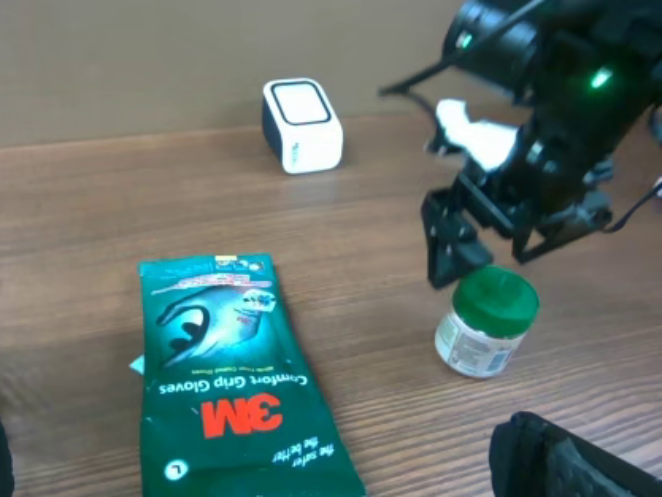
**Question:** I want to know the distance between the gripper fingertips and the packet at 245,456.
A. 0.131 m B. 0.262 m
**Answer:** B

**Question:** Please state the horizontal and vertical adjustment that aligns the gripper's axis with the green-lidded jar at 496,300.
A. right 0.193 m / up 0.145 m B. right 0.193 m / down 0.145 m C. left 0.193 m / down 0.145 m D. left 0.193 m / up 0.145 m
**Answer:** B

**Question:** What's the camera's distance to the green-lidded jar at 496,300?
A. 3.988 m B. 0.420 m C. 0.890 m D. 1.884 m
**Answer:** B

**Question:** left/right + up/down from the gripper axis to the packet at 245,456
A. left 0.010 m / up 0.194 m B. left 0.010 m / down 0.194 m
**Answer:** B

